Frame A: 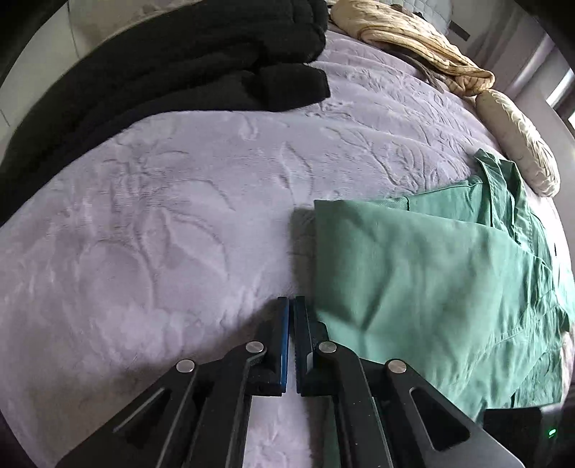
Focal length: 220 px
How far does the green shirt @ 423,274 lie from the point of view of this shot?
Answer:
Around 11.3 centimeters.
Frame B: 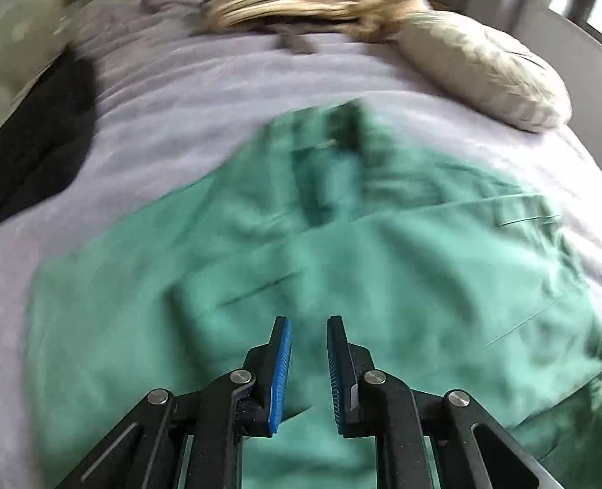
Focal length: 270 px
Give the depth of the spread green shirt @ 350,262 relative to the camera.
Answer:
Around 16.6 centimeters.
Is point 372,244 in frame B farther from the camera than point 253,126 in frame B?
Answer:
No.
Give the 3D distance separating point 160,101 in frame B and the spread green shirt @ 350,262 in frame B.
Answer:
Around 32.9 centimeters.
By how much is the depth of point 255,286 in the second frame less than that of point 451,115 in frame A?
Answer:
11.1 centimeters.
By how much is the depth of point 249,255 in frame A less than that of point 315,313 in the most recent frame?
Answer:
4.0 centimeters.
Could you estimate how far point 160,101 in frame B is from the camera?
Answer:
Around 29.6 centimeters.
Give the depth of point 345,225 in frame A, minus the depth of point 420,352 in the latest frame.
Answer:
-2.6 centimeters.
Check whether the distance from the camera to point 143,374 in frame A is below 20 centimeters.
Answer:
Yes.
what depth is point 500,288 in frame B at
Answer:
Around 16.0 centimeters.
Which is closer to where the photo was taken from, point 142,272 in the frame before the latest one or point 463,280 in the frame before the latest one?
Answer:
Point 142,272 in the frame before the latest one.
